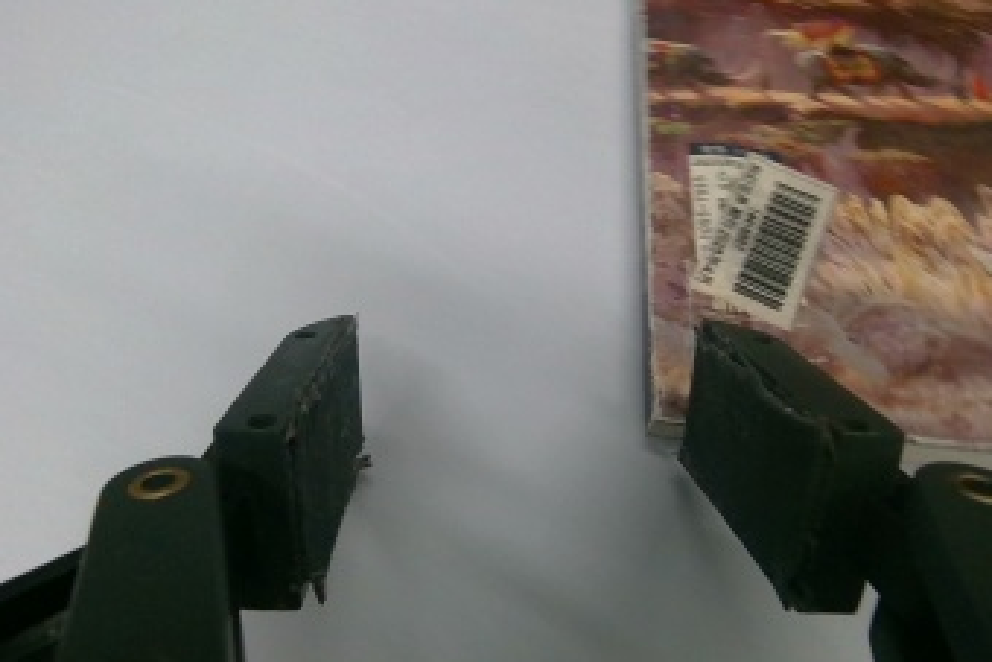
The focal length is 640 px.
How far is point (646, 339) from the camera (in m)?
0.12
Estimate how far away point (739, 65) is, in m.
0.15
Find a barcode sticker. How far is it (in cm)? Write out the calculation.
Pixel: (754, 269)
Endpoints: (719, 221), (814, 259)
Size in the image = √((814 - 719)² + (259 - 221)²) = 102 px
Physical size ≈ 2.0 cm
Depth = focal length · physical size / size in the image = 640 · 2.0 / 102 = 12.5 cm
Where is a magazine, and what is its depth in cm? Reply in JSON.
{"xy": [911, 94], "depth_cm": 14.7}
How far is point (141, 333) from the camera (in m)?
0.12
